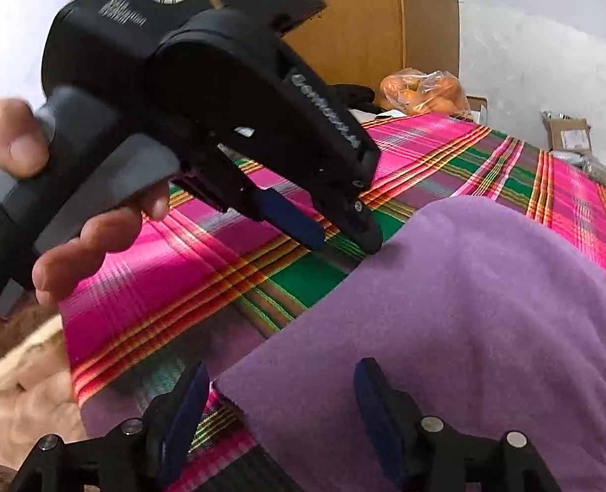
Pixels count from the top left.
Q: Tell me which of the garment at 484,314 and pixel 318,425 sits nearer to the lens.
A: pixel 318,425
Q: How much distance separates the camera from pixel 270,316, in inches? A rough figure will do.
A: Around 6 inches.
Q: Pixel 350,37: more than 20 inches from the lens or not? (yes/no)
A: yes
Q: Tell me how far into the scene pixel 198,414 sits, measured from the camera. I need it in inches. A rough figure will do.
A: Looks like 3 inches.
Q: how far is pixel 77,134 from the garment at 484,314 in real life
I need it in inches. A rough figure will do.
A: About 7 inches, straight-line.
